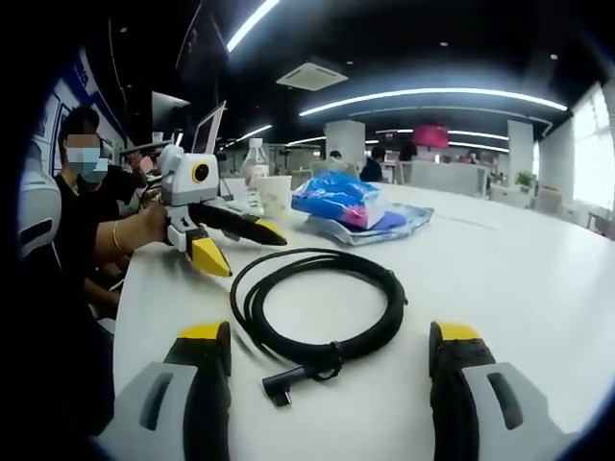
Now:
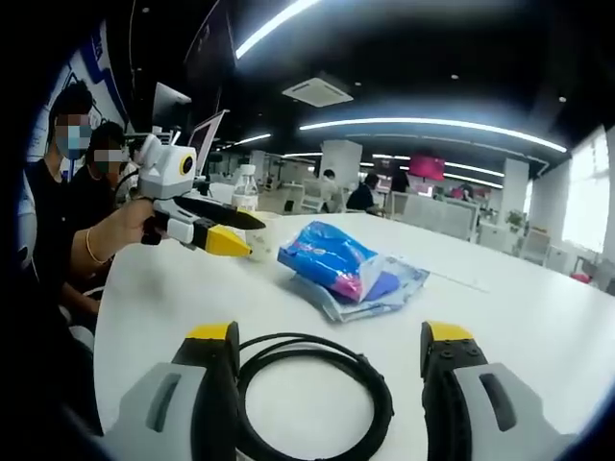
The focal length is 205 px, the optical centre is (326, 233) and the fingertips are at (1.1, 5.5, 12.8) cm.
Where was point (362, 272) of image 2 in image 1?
[366, 202]
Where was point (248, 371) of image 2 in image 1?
[266, 281]
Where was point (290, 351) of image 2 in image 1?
[306, 265]
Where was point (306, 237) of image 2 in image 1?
[314, 186]
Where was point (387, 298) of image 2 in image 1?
[394, 229]
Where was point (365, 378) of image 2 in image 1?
[377, 277]
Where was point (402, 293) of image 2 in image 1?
[408, 226]
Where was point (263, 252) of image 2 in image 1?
[278, 209]
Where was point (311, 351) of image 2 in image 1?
[325, 263]
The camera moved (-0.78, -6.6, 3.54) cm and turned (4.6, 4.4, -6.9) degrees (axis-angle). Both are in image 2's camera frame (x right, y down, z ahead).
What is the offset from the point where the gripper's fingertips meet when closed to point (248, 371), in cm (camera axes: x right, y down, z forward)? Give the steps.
Same point in image 1: (266, 281)
Lens distortion: too large to triangulate
Depth by eye: about 13.3 cm
Right of the camera: about -6.5 cm
Down from the camera: about 11.5 cm
From the fingertips = (right, down, depth) - fingertips = (-6.5, 11.5, 13.3) - (1.1, 5.5, 12.8) = (-7.6, 6.0, 0.5) cm
Would the fingertips close on that exact spot? no
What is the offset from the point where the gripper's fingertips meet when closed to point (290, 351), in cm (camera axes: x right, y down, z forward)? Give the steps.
Same point in image 1: (306, 265)
Lens distortion: too large to triangulate
Depth by eye: about 16.5 cm
Right of the camera: about -3.3 cm
Down from the camera: about 11.0 cm
From the fingertips = (right, down, depth) - fingertips = (-3.3, 11.0, 16.5) - (1.1, 5.5, 12.8) = (-4.4, 5.5, 3.7) cm
Would the fingertips close on that exact spot? no
